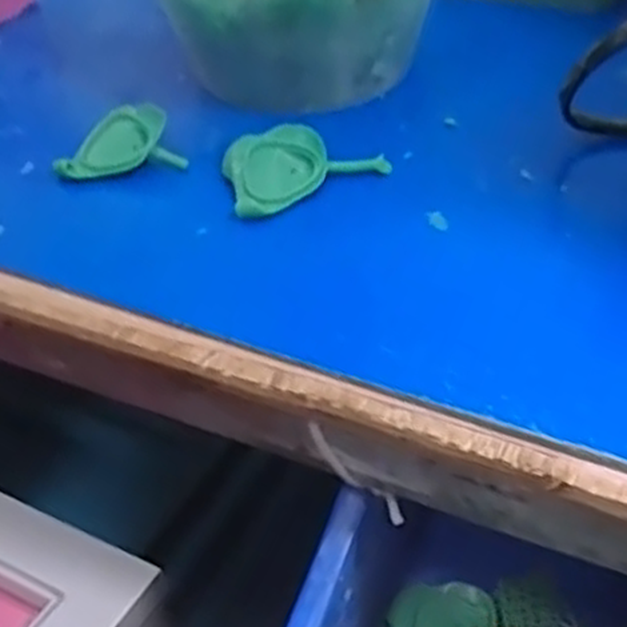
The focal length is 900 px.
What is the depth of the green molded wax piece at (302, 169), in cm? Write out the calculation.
Edge pixels: (234, 212), (388, 161)
True size ≈ 7.3 cm
Size in the image = √((388 - 234)² + (212 - 161)²) = 162 px
Distance = focal length · true size / size in the image = 900 · 7.3 / 162 = 40.6 cm
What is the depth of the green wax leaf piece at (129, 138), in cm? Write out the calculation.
Edge pixels: (55, 173), (184, 157)
True size ≈ 6.2 cm
Size in the image = √((184 - 55)² + (173 - 157)²) = 130 px
Distance = focal length · true size / size in the image = 900 · 6.2 / 130 = 42.9 cm
